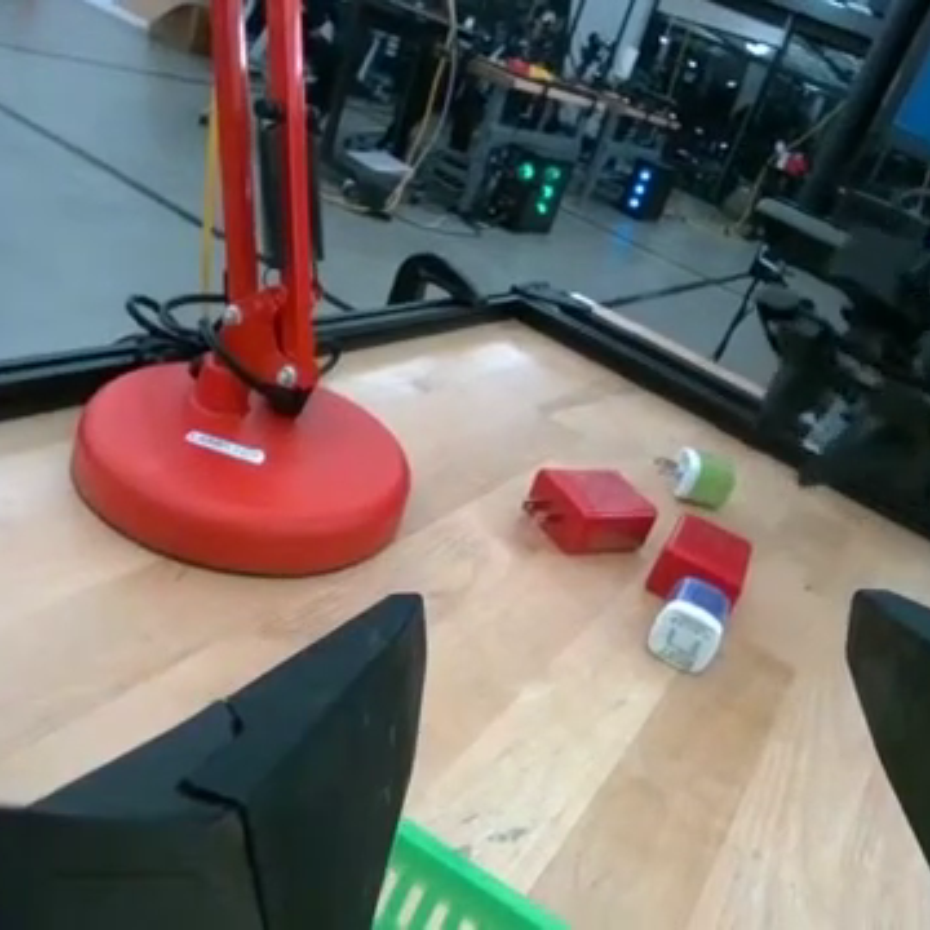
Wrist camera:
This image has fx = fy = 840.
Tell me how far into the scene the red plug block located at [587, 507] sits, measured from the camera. 43.2 centimetres
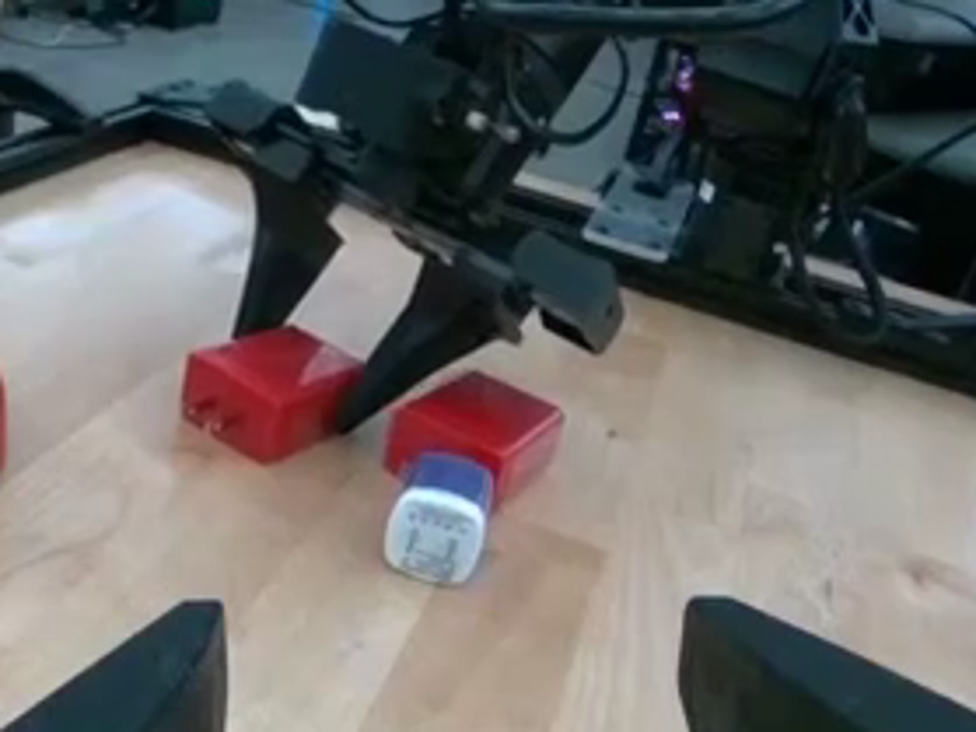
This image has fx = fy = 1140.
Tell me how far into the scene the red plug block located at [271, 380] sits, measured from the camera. 40.6 centimetres
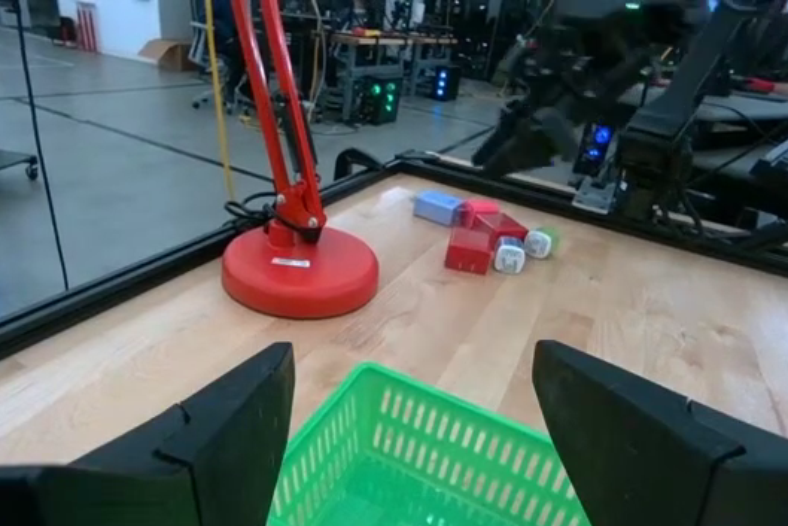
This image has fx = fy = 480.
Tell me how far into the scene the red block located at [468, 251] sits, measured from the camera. 50.4 centimetres
